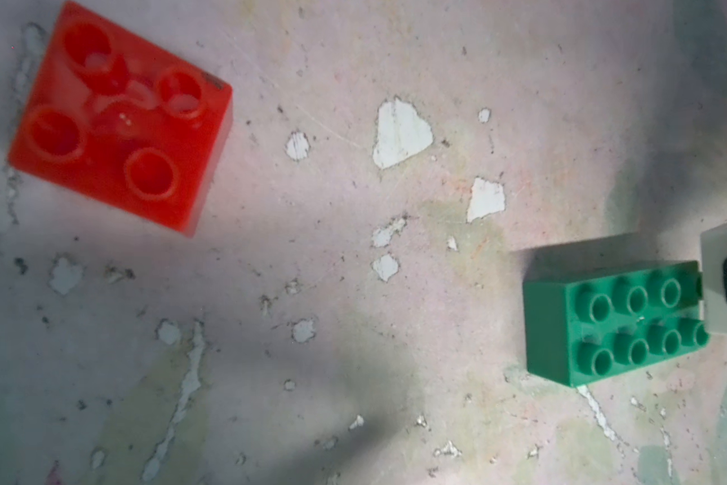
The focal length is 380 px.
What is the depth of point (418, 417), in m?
0.121
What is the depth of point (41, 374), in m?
0.086
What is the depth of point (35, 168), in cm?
6.9
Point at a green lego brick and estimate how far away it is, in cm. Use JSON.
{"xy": [609, 322], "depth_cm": 12.0}
